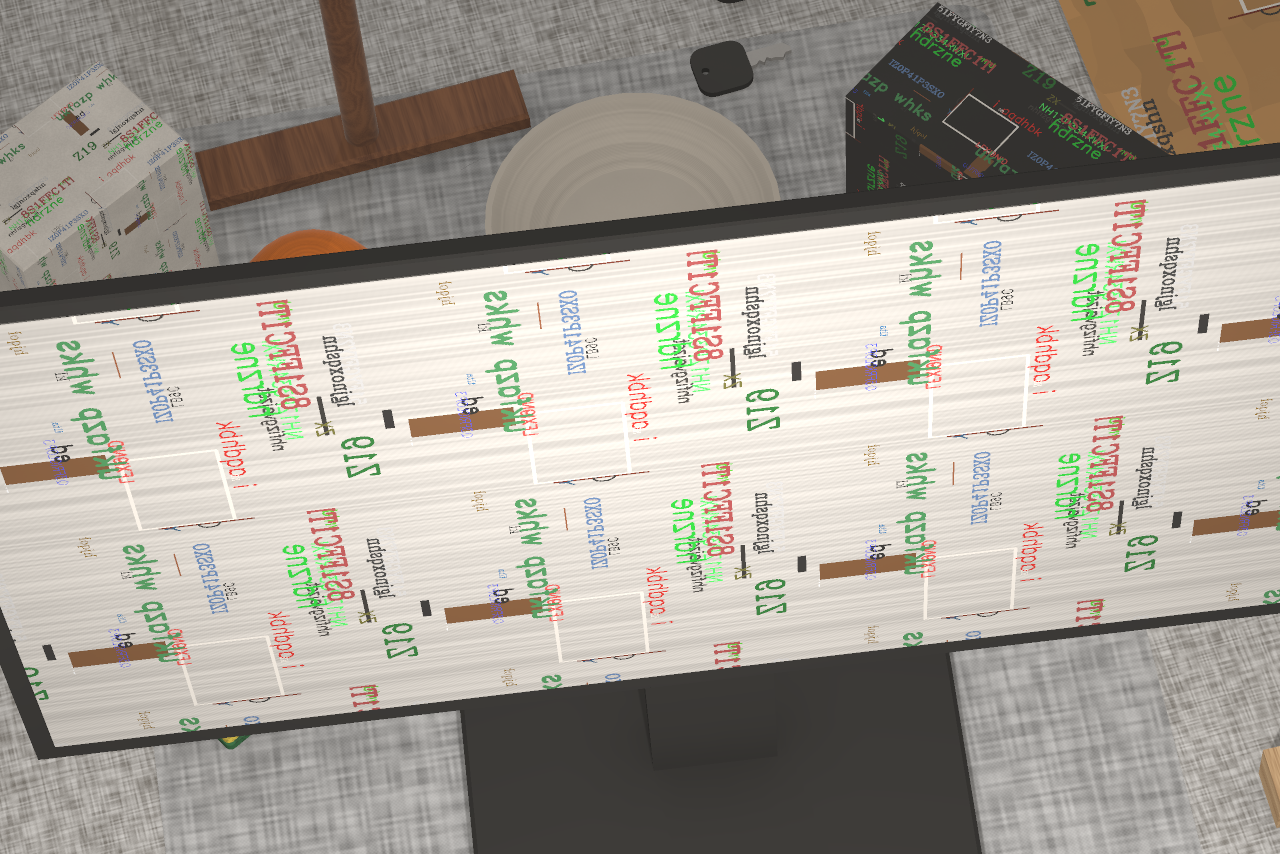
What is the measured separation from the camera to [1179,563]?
5.581 feet

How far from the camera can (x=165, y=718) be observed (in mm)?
1723

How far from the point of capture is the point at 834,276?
1481 millimetres

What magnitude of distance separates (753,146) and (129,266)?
312mm

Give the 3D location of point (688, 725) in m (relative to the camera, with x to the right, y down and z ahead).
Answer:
(0.021, 0.129, 1.805)

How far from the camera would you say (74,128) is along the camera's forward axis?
1.847m

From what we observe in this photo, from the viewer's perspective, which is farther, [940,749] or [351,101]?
[351,101]

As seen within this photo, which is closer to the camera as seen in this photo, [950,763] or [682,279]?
[682,279]

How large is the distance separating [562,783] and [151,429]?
1.254ft

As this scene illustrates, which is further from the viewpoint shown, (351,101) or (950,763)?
(351,101)

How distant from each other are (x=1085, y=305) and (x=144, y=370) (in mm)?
341

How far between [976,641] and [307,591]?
291mm

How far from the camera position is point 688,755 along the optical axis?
6.006 feet

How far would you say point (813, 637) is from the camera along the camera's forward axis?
67.84 inches

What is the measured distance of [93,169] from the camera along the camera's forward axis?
1.835 m

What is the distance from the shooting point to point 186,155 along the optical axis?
184.5 centimetres

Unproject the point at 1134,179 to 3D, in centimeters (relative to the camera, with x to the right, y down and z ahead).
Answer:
(17.2, -8.6, 144.9)
